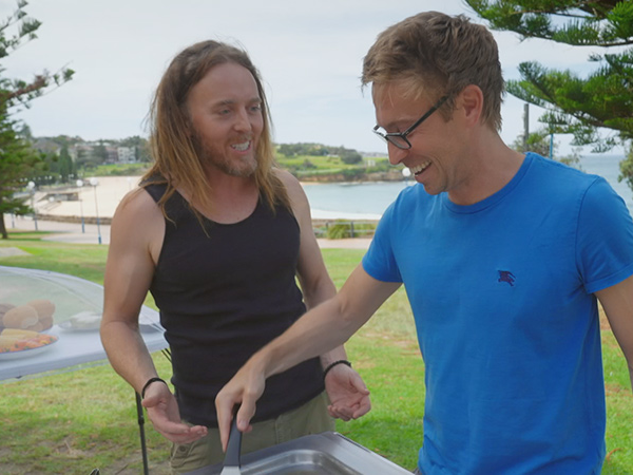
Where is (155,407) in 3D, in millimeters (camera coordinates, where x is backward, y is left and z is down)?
(-1405, 329, 351)

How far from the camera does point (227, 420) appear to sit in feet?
3.93

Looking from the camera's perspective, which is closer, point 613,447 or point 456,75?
point 456,75

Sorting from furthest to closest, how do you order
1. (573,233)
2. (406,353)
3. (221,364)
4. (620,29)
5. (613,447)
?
1. (406,353)
2. (620,29)
3. (613,447)
4. (221,364)
5. (573,233)

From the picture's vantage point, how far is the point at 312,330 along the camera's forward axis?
4.48ft

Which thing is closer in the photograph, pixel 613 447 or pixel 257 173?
pixel 257 173

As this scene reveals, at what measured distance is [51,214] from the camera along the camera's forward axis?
44926mm

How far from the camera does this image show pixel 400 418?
169 inches

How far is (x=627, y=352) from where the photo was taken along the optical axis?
0.98m

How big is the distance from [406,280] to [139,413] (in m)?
2.01

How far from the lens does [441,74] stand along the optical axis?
1038 millimetres

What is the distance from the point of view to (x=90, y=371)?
6254 millimetres

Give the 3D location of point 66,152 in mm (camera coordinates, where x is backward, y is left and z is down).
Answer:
(-68679, 24715, -8459)

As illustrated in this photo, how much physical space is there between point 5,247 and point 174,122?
17.6m

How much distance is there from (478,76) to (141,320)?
2232 millimetres

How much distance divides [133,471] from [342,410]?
2.63m

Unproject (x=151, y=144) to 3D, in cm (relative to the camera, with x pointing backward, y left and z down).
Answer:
(-176, 42, -24)

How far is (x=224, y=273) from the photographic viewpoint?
1.60 meters

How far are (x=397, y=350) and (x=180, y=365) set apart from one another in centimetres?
470

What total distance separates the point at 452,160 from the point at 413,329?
20.4 feet

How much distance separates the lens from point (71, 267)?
12.5 metres

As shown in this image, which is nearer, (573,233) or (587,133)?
(573,233)

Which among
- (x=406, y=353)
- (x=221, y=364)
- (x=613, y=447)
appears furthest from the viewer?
(x=406, y=353)
